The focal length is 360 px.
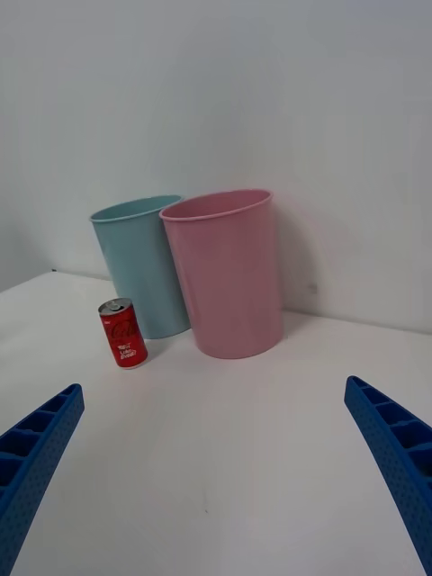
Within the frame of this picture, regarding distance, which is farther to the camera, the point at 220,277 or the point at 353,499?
the point at 220,277

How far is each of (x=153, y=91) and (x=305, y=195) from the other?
1.086ft

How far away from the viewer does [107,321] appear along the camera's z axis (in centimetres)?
52.4

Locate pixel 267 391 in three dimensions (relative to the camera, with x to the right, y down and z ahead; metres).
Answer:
(0.072, 0.131, 0.460)

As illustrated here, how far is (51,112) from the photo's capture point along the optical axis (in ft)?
2.665

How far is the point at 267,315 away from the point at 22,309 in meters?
0.658

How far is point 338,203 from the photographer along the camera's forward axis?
1.679 feet

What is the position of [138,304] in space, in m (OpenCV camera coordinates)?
(-0.127, 0.024, 0.607)

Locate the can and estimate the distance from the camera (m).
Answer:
(123, 332), 0.532 m

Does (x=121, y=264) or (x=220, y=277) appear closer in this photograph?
(x=220, y=277)

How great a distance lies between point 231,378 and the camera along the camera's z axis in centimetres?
49.6

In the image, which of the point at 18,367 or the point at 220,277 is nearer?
the point at 220,277

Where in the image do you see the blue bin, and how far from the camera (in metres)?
(145,265), 0.571 metres

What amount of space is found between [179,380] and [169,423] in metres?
0.082

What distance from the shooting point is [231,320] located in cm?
51.0

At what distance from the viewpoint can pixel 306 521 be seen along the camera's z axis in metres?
0.303

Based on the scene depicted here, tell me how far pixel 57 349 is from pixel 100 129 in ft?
1.512

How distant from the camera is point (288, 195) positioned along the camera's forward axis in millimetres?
552

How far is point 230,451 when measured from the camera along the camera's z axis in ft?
1.261
